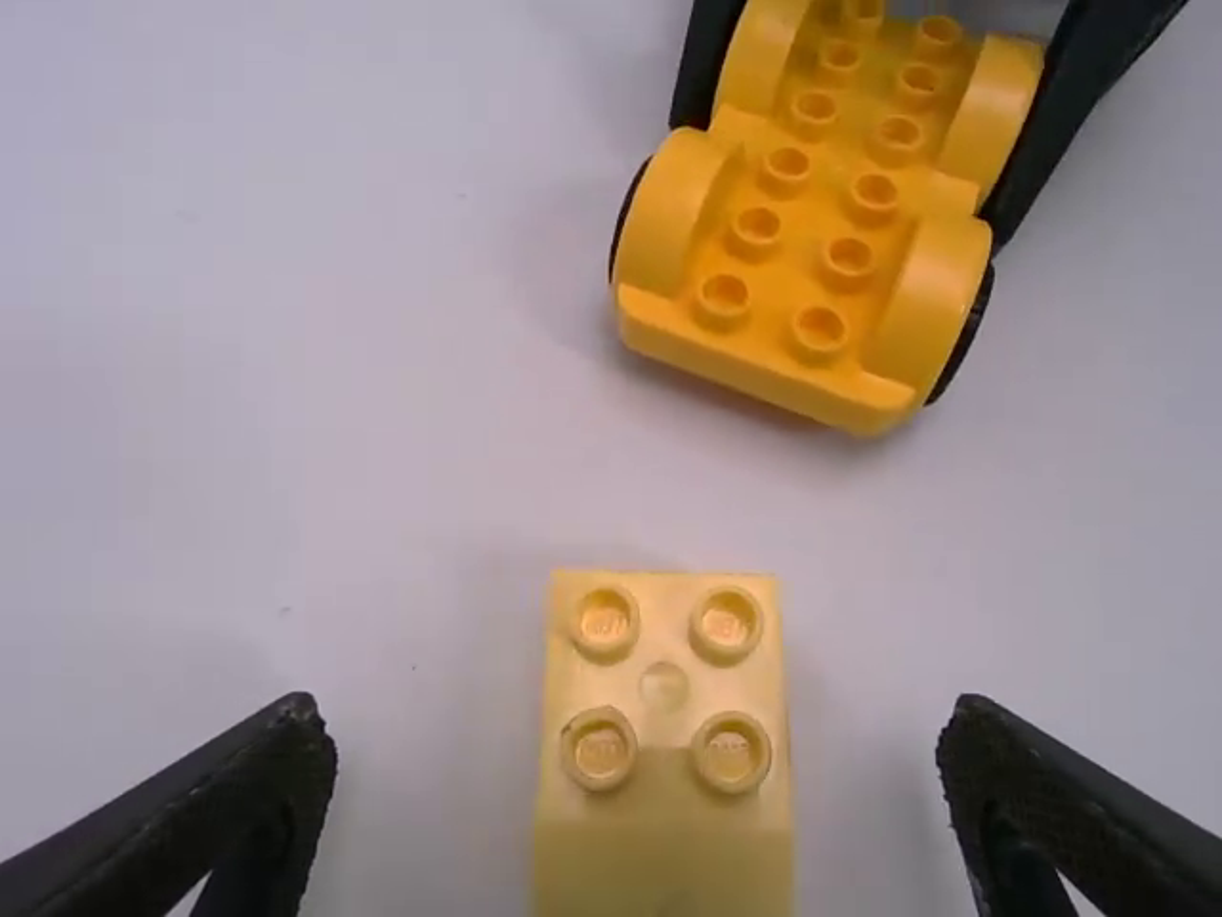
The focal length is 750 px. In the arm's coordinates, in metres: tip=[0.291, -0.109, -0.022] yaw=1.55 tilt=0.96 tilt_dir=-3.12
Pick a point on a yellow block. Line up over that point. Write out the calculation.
Yellow block: pixel (663, 816)
Spot straight below the gripper: (631, 736)
Error right in the picture ≈ 0.004 m
Error up in the picture ≈ -0.010 m
Picture right, in the arm's axes = (cos(yaw), sin(yaw)) = (cos(1.55), sin(1.55)) = (0.021, 1.000)
Picture up, in the arm's axes = (-sin(yaw), cos(yaw)) = (-1.000, 0.021)
Move = error right × picture right + error up × picture up = 0.004 × (0.021, 1.000) + (-0.010) × (-1.000, 0.021) = (0.010, 0.004) m
New position = tip + move = (0.291, -0.109) + (0.010, 0.004) = (0.301, -0.105) m
Distance to move = √(0.010² + 0.004²) = 0.011 m
Lined up before moving (within 0.02 m)? 0.011 < 0.02, so yes
